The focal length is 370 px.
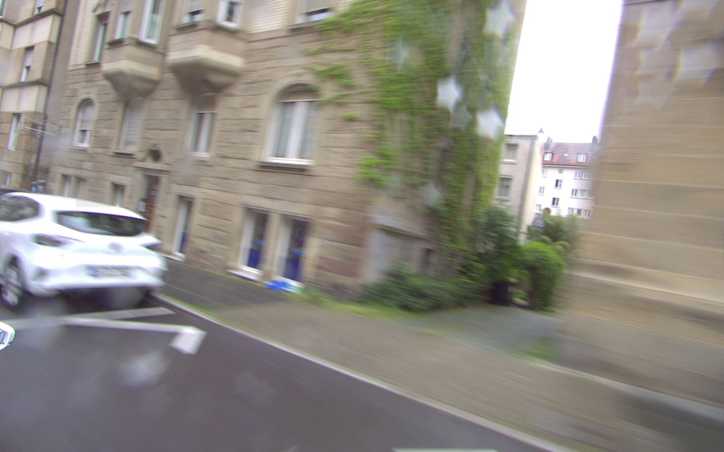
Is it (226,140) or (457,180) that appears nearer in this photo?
(226,140)

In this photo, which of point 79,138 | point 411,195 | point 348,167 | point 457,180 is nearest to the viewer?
point 348,167

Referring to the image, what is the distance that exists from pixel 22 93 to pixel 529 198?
31.2 metres

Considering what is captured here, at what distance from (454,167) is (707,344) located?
8035mm

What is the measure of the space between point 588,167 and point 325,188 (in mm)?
4881

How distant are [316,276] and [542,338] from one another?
6.01 meters

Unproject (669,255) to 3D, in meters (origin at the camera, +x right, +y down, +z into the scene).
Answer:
(4.07, 0.24, 4.96)

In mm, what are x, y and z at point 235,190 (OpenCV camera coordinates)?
(-3266, -1111, 9500)

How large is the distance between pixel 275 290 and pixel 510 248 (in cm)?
1154

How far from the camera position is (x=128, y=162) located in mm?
12348

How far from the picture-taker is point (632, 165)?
5281 mm

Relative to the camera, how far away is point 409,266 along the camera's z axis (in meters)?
9.77

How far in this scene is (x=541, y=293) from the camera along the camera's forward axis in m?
20.6

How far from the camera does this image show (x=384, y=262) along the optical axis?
8659 millimetres

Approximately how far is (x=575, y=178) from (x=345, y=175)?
5932 centimetres

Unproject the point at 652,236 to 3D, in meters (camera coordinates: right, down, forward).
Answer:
(3.95, 0.00, 5.09)

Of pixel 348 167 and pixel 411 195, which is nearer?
pixel 348 167

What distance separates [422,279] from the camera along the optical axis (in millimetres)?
9575

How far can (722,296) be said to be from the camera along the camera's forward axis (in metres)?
4.66

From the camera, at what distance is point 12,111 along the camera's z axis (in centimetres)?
1867

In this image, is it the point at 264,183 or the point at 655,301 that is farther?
the point at 264,183

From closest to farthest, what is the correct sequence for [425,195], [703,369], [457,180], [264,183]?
[703,369] < [264,183] < [425,195] < [457,180]

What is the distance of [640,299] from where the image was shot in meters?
5.04
